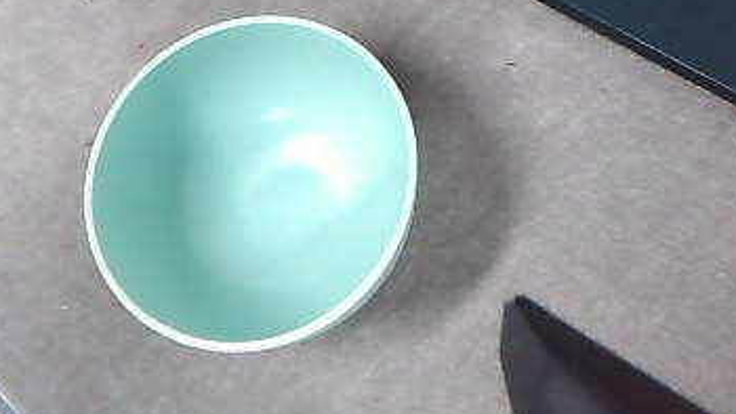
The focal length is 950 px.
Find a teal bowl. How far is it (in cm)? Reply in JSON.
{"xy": [253, 169], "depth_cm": 38.3}
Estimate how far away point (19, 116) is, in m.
0.433
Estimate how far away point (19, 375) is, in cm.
38.2
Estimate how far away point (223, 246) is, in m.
0.373
